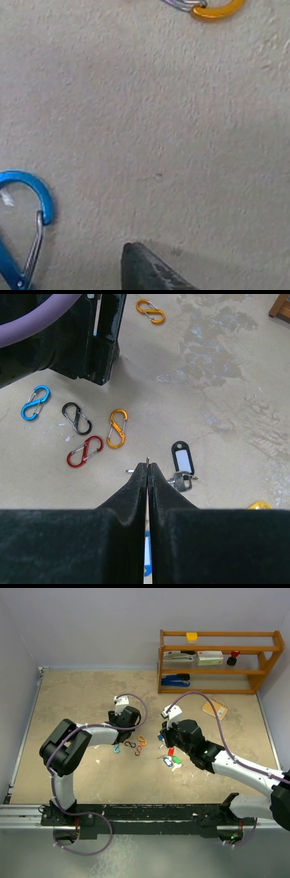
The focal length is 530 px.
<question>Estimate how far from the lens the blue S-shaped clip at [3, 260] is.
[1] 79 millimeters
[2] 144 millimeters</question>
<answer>2</answer>
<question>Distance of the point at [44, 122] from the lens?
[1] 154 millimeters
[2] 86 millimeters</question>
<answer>1</answer>
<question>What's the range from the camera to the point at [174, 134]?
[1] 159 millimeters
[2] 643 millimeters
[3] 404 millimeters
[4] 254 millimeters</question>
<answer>1</answer>
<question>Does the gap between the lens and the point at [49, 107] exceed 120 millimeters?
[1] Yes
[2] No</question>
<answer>1</answer>
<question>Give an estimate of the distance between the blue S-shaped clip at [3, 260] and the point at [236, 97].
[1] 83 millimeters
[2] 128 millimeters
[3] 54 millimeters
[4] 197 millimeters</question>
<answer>1</answer>
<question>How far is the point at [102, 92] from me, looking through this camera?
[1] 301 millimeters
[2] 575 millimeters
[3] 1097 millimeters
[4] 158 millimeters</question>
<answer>4</answer>
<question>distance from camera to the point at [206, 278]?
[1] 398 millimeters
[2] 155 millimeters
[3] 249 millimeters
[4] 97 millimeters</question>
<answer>2</answer>
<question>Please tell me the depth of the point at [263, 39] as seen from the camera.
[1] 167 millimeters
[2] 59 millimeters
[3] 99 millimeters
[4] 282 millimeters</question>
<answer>1</answer>
